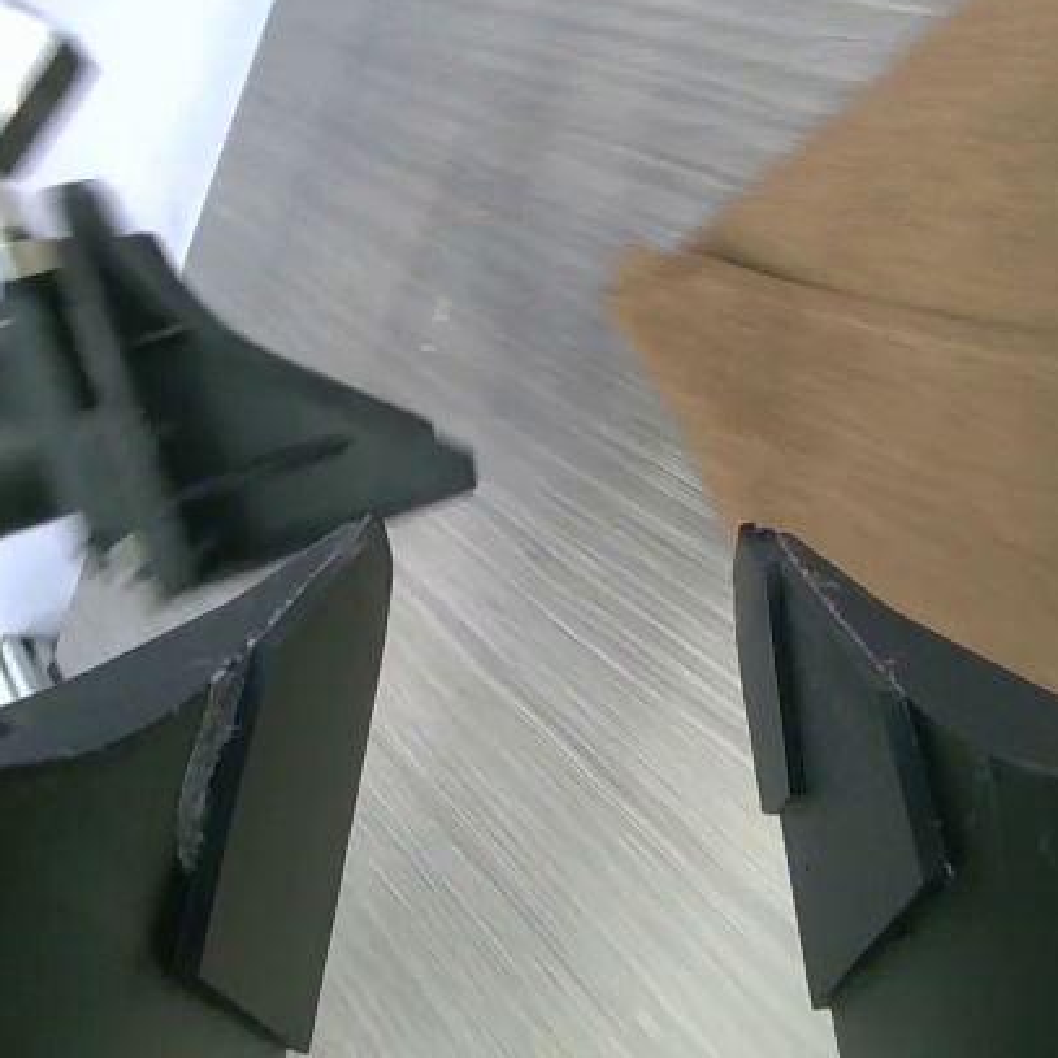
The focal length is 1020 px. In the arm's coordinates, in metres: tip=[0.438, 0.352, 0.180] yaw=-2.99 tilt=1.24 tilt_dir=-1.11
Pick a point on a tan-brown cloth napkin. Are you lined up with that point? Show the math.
Tan-brown cloth napkin: pixel (1048, 341)
Where the gripper would land if it went straight down: (971, 614)
Error right in the image ~ 0.027 m
Error up in the image ~ 0.068 m
Image right, in the arm's axes = (cos(yaw), sin(yaw)) = (cos(-2.99), sin(-2.99)) = (-0.989, -0.151)
Image up, in the arm's axes = (-sin(yaw), cos(yaw)) = (0.151, -0.989)
Move = error right * image right + error up * image up = 0.027 * (-0.989, -0.151) + 0.068 * (0.151, -0.989) = (-0.016, -0.071) m
Goal = tip + move = (0.438, 0.352) + (-0.016, -0.071) = (0.422, 0.281) m
Length of the move = sqrt((-0.016)**2 + (-0.071)**2) = 0.073 m
Lined up (within 0.02 m)? 0.073 >= 0.02, so no
